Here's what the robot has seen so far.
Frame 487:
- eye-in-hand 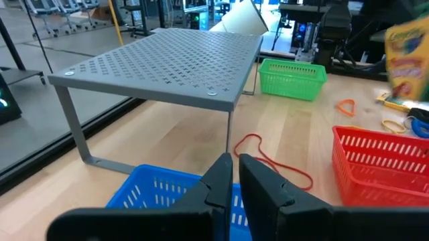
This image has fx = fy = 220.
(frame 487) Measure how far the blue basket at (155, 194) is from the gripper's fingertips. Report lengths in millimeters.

167 millimeters

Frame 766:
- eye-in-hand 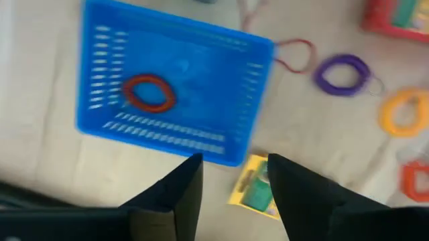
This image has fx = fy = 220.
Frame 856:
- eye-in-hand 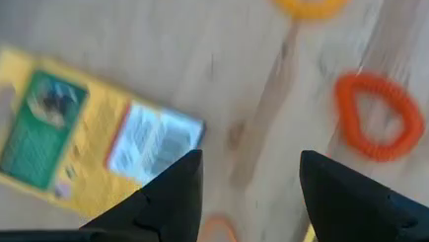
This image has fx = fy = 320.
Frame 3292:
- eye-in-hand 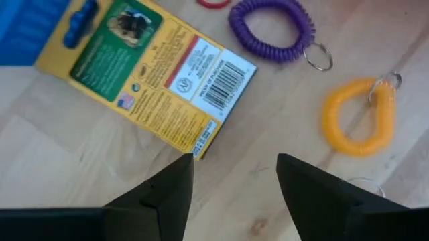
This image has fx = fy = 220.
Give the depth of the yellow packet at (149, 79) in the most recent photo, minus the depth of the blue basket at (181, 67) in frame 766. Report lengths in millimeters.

-97 millimeters

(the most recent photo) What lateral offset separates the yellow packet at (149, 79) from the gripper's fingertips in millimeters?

left: 52 millimeters

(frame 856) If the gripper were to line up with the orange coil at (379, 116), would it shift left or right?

right

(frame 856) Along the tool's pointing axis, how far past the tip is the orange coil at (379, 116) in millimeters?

78 millimeters

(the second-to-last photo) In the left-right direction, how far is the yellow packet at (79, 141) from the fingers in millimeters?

left: 90 millimeters

